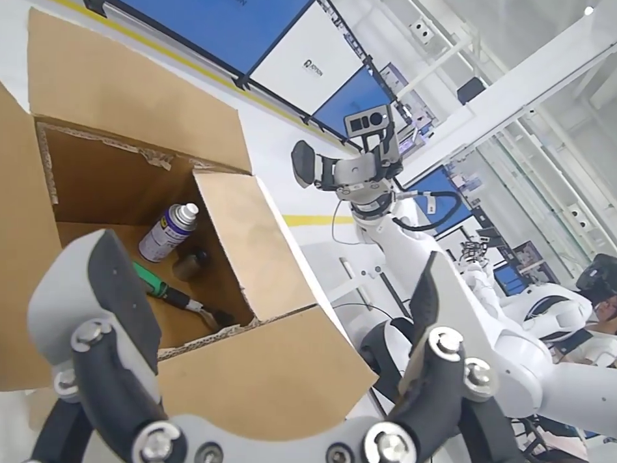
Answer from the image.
[request] how wide the spray can seen at (173, 228) is?
[reply] The spray can seen at (173, 228): about 4.2 centimeters.
[request] Distance from camera: which is greater, the box seen at (115, 139) or the spray can seen at (173, 228)?
[reply] The spray can sits farther back.
